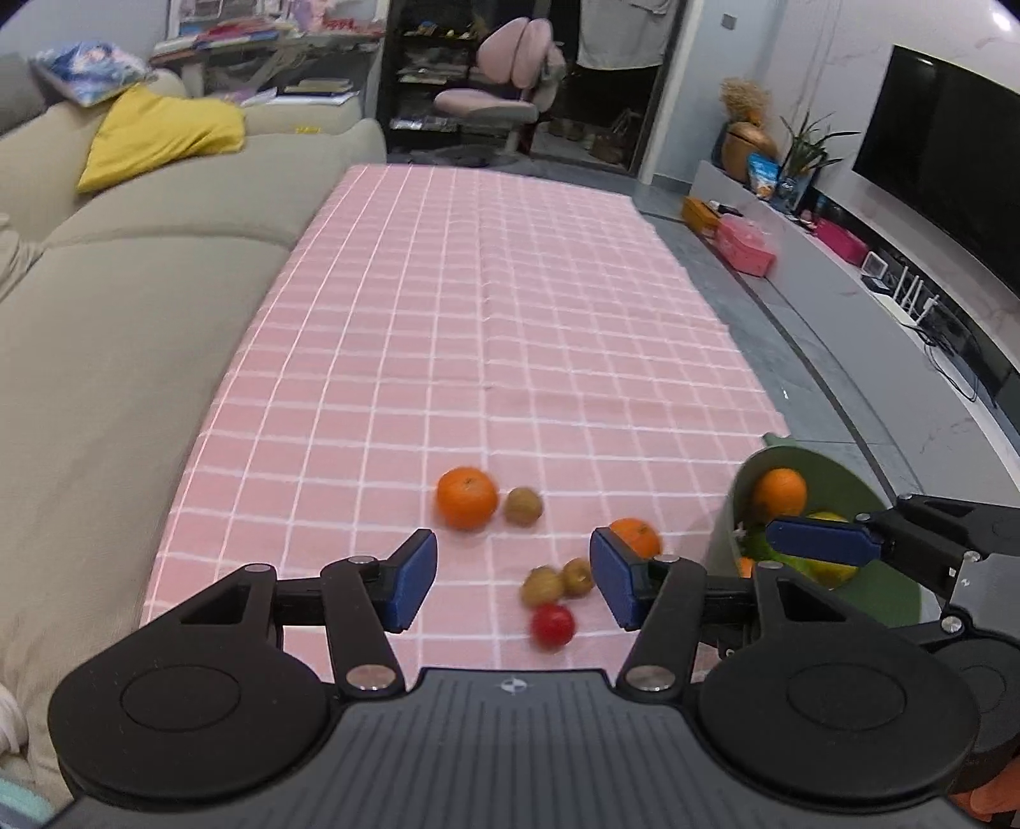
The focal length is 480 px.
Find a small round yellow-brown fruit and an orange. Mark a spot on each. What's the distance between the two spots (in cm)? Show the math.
Small round yellow-brown fruit: pixel (522, 507), depth ≈ 32.8 cm
Orange: pixel (465, 493), depth ≈ 30.8 cm
Offset in the image plane ≈ 4.0 cm
Depth offset = 32.8 − 30.8 = 2.0 cm
Distance = √(offset in the image plane² + depth offset²) = √(4.0² + 2.0²) = 4.5 cm
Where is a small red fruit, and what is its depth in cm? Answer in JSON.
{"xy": [554, 625], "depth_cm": 26.4}
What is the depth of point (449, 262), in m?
0.591
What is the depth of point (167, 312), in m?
0.435
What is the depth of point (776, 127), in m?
1.932
